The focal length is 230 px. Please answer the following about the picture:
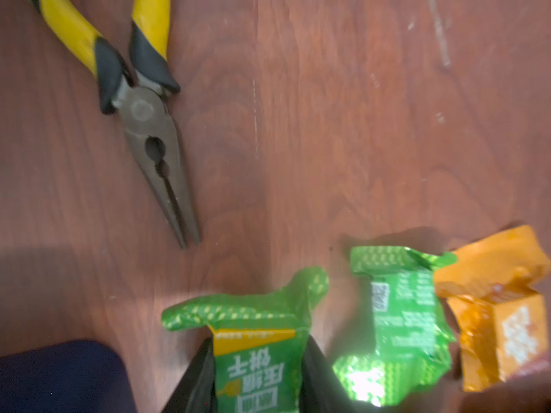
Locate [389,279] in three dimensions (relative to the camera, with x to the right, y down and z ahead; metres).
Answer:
(0.059, 0.036, 0.124)

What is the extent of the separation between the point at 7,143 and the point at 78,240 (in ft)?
0.172

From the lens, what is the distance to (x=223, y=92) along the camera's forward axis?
118 mm

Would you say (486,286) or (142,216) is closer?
(142,216)

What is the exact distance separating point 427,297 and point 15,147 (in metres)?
0.216

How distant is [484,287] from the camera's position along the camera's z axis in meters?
0.145

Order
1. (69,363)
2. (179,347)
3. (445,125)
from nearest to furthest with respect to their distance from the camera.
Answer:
(69,363) → (179,347) → (445,125)

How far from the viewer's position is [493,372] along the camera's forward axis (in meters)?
0.139

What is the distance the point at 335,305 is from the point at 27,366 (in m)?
0.152

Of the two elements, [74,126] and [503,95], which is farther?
[503,95]

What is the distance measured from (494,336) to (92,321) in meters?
0.219

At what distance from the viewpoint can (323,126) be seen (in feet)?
0.422

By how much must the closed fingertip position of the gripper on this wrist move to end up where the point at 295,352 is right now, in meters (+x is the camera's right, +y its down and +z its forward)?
(0.013, -0.007, -0.019)

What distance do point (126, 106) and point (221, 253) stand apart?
0.259 feet

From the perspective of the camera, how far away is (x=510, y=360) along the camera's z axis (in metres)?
0.137

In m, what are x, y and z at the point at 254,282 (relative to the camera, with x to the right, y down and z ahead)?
(-0.012, 0.040, 0.128)

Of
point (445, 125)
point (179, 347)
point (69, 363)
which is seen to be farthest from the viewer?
point (445, 125)

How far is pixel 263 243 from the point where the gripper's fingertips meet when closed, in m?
0.046

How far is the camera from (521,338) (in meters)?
0.138

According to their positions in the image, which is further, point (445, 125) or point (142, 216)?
point (445, 125)

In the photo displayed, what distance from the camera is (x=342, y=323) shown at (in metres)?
0.138

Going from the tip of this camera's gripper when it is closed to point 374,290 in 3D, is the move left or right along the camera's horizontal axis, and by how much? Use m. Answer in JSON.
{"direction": "right", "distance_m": 0.057}

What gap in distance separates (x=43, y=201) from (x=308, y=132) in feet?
0.450

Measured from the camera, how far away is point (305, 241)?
131mm

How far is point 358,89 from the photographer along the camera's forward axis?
131 mm

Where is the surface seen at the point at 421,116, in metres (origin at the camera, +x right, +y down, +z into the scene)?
(0.082, -0.048, 0.139)

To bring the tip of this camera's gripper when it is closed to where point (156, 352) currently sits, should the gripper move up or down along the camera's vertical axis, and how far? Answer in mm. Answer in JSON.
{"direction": "down", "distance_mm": 22}
